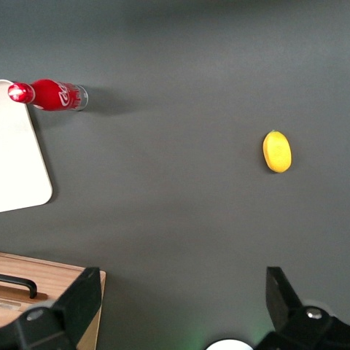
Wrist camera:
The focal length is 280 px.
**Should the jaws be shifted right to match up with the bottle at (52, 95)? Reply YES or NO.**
NO

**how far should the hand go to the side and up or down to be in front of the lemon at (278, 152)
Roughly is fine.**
right by 16 cm, up by 5 cm

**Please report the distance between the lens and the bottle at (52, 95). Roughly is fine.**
42 cm

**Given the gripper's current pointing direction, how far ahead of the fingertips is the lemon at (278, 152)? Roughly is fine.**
40 cm

